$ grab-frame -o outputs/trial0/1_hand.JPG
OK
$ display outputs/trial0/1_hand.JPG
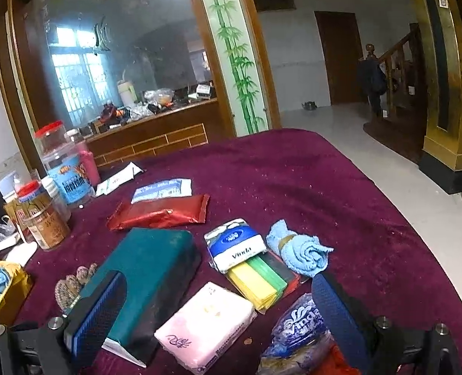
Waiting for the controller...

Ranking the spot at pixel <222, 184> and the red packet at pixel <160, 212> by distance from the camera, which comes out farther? The spot at pixel <222, 184>
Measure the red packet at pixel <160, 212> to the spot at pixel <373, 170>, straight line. 2040 mm
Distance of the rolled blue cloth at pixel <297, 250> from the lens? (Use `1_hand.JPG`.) 204 mm
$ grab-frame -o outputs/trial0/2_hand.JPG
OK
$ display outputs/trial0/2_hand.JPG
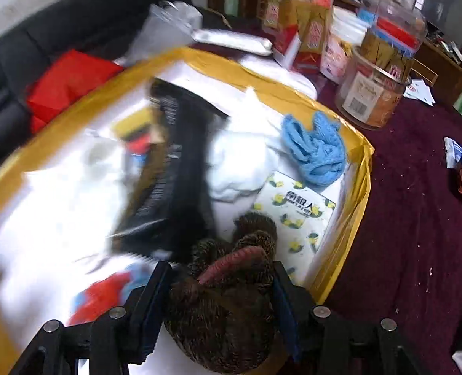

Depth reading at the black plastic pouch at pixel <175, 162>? 145 mm
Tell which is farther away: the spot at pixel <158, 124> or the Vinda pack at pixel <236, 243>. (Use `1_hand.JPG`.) The spot at pixel <158, 124>
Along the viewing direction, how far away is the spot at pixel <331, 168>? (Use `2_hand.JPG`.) 161 mm
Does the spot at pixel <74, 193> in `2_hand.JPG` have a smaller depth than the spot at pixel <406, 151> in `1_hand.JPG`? Yes
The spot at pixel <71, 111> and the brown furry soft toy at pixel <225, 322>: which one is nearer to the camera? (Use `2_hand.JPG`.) The brown furry soft toy at pixel <225, 322>
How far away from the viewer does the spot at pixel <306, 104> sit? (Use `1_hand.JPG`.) 4142 mm
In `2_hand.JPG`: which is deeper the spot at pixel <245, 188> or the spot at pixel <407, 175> The spot at pixel <407, 175>
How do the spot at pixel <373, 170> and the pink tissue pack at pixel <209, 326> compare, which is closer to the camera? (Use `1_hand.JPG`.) The pink tissue pack at pixel <209, 326>
